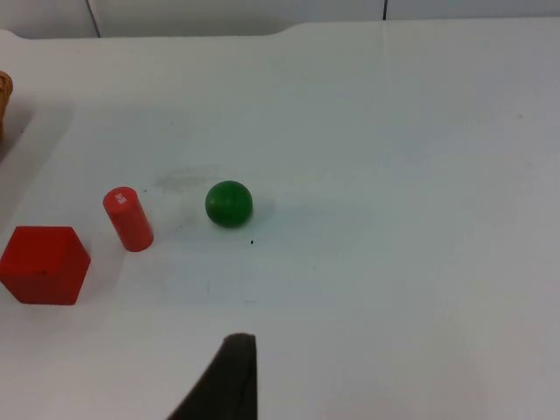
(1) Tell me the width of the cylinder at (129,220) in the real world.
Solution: 2.8 centimetres
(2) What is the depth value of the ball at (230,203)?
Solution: 48.2 centimetres
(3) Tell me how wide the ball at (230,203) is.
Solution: 4.3 centimetres
